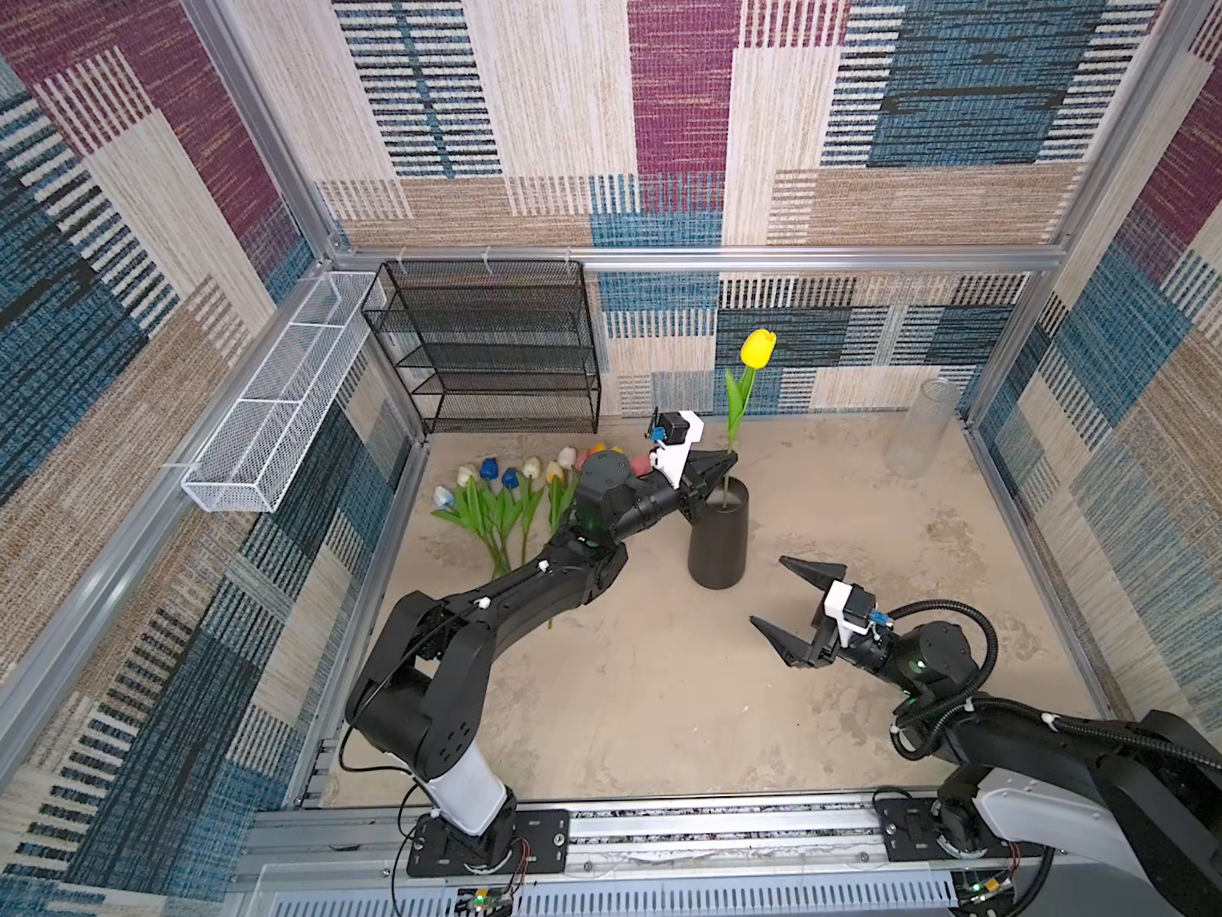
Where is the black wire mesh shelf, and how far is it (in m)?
(479, 354), 1.139 m
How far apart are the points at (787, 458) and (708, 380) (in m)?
0.233
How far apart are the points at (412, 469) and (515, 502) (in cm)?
29.4
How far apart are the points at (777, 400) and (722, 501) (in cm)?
49.1
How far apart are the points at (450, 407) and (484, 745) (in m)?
0.634
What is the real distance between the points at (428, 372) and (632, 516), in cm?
68.0
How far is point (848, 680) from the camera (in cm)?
88.5
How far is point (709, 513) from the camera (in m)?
0.838
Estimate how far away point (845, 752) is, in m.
0.821
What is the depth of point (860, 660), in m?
0.682
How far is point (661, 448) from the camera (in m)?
0.689
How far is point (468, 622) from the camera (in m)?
0.494
